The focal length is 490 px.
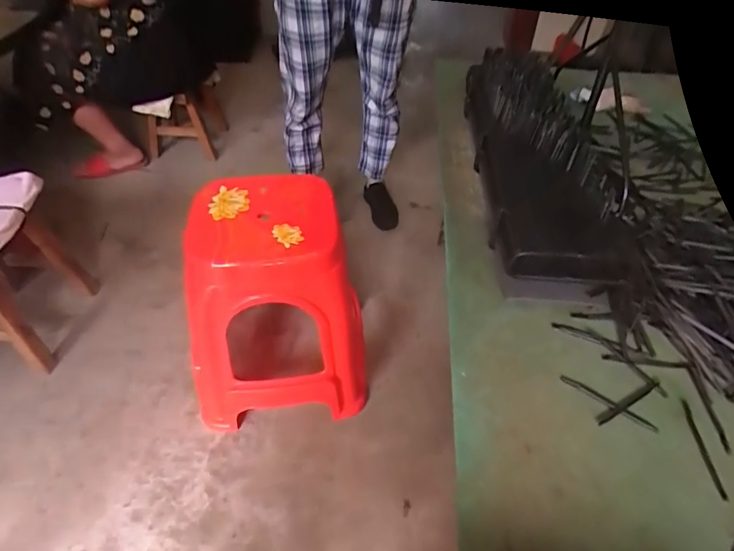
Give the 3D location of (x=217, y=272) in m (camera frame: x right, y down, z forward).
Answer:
(-0.268, -0.005, 0.884)

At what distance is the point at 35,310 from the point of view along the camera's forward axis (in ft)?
4.793

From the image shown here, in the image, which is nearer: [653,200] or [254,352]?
[653,200]

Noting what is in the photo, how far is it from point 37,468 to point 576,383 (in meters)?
1.145

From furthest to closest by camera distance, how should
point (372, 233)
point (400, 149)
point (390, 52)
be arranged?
point (400, 149) > point (372, 233) > point (390, 52)

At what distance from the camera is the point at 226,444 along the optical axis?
44.23 inches

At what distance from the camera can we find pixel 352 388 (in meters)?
1.125

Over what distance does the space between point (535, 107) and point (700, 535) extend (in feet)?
2.028

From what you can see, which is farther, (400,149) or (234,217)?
(400,149)

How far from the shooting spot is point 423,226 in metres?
1.614

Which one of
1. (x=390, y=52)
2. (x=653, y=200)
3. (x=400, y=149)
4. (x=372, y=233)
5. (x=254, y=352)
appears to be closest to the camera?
(x=653, y=200)

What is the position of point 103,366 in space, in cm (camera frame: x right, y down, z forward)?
(-70.6, 24.4, 132.1)

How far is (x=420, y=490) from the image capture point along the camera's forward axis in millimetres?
1074

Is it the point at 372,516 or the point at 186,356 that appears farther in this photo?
the point at 186,356

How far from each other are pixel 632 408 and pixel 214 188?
837 mm

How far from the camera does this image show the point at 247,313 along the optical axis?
4.188 feet

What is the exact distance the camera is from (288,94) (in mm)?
1384

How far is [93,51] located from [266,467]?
153.1 centimetres

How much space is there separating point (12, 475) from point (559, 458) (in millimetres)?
1165

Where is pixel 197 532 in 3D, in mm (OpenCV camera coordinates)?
(-340, 515, 990)

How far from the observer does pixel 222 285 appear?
91.1 cm

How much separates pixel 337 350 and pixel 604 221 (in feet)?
1.928

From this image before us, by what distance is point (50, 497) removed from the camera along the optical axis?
3.410 feet
